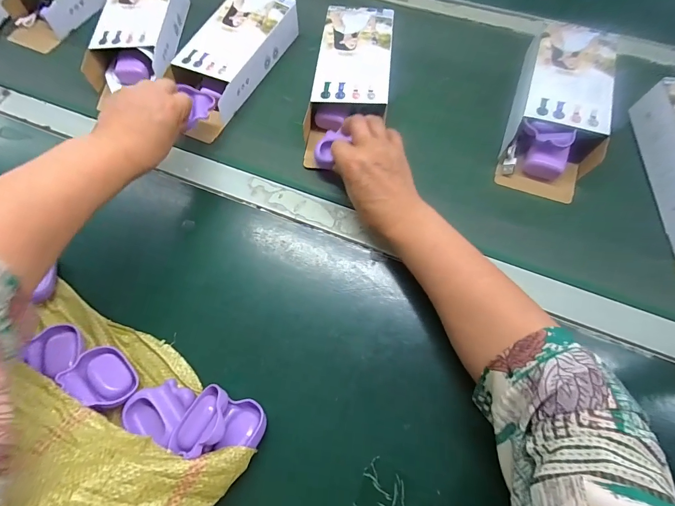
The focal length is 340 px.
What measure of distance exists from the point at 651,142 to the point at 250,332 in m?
0.526

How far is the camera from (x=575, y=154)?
0.421 m

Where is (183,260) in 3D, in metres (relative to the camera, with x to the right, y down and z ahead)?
(-0.181, 0.008, 0.402)

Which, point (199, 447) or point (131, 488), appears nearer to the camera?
point (131, 488)

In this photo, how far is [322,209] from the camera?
41.8 centimetres

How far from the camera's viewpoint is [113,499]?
0.815ft

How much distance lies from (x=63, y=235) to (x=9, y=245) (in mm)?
43

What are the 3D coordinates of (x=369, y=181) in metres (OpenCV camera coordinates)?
(0.033, -0.073, 0.348)

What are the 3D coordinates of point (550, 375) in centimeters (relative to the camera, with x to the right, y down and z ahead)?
(16.1, 9.3, 25.8)

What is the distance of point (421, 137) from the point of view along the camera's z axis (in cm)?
48.1

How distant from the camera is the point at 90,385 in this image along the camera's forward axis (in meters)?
0.326

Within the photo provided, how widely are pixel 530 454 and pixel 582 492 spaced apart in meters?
0.043

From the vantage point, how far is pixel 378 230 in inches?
14.21

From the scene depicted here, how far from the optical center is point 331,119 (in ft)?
1.474

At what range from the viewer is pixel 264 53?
48.6 centimetres

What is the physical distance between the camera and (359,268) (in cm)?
38.8

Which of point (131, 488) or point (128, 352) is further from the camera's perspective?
point (128, 352)

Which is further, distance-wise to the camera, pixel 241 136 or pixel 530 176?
pixel 241 136

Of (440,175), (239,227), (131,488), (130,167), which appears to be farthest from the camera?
(440,175)

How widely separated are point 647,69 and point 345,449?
62.1 centimetres

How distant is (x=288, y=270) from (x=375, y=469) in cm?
21.6

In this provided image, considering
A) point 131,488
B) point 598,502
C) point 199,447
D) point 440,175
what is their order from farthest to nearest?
point 440,175
point 199,447
point 131,488
point 598,502

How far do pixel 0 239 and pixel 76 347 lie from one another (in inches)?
6.00
